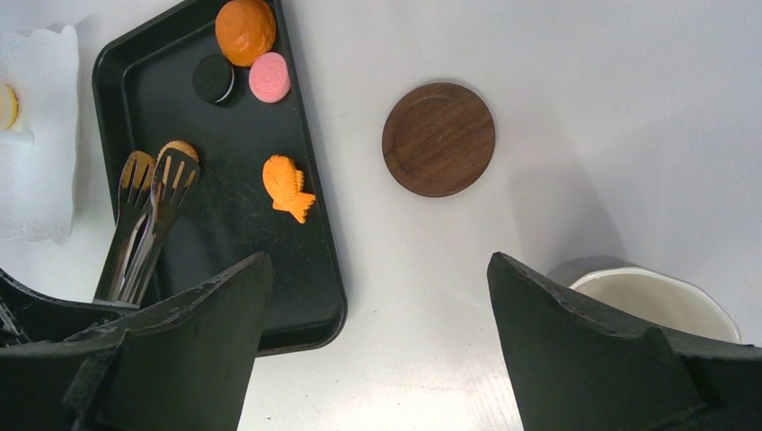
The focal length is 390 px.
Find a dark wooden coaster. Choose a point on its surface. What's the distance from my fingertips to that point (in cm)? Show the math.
Where the fingertips would meet: at (380, 259), depth ~ 14.9 cm
Dark wooden coaster: at (438, 139), depth ~ 30.1 cm
Ahead = object depth - fingertip depth = 30.1 - 14.9 = 15.2 cm
Right of the fingertips ~ 4.3 cm
Down from the fingertips ~ -7.6 cm
Total distance = sqrt(ahead**2 + right**2 + down**2) = sqrt(15.2**2 + 4.3**2 + (-7.6)**2) = 17.5 cm
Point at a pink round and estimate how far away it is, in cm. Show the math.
Pixel: (268, 80)
Opposite edges: (269, 52), (269, 102)
Size in pixels = 102 - 52 = 50 px
Physical size ~ 4.5 cm
Distance = focal length * physical size / size in pixels = 390 * 4.5 / 50 = 35.1 cm
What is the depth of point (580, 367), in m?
0.081
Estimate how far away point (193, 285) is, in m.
0.391
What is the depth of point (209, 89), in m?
0.376
